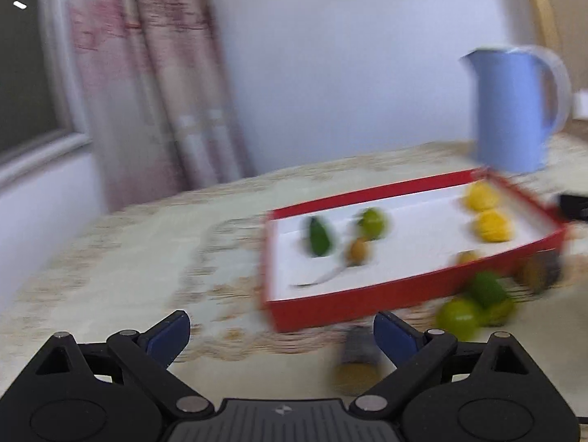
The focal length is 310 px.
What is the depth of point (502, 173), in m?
0.439
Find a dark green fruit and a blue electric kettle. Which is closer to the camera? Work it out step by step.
Dark green fruit: at (320, 239), depth ~ 32.2 cm
Blue electric kettle: at (514, 126), depth ~ 39.4 cm
Depths: 32.2 < 39.4
Closer to the camera: dark green fruit
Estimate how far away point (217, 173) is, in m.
1.138
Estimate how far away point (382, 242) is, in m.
0.328
